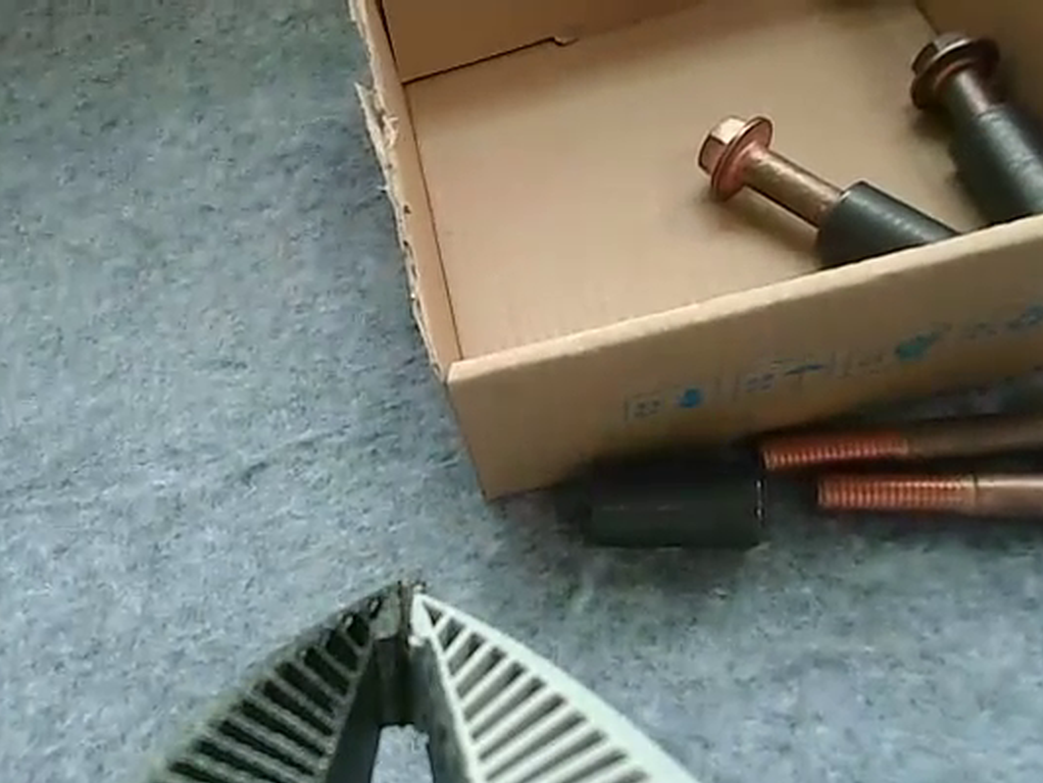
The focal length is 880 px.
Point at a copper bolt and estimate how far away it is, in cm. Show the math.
Position in the image: (738, 157)
Edge pixels: (713, 129), (811, 225)
Size in the image = √((811 - 713)² + (225 - 129)²) = 137 px
True size ≈ 3.4 cm
Depth = focal length × true size / size in the image = 880 × 3.4 / 137 = 21.8 cm
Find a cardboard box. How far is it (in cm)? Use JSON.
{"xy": [528, 116], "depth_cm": 25.7}
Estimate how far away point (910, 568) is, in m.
0.179
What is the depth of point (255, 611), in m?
0.204
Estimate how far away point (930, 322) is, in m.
0.168
